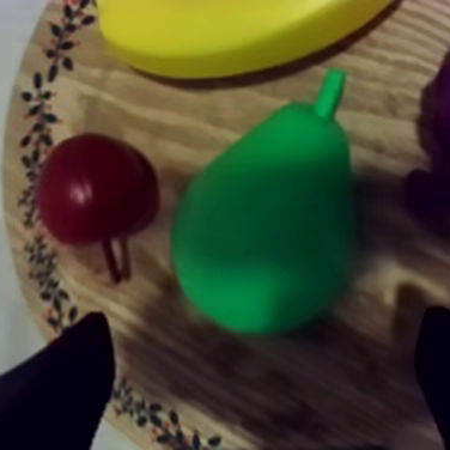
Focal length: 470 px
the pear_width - 6 centimetres
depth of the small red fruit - 18 centimetres
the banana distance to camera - 16 centimetres
